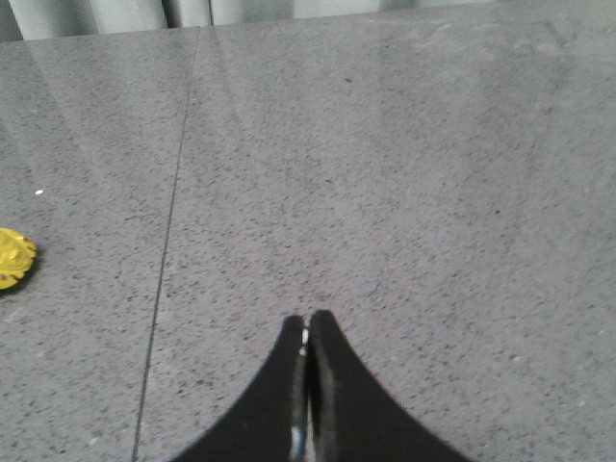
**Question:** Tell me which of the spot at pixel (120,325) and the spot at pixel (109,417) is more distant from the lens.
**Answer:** the spot at pixel (120,325)

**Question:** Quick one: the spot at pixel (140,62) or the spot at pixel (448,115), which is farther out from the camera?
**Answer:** the spot at pixel (140,62)

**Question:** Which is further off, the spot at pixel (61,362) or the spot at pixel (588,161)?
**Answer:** the spot at pixel (588,161)

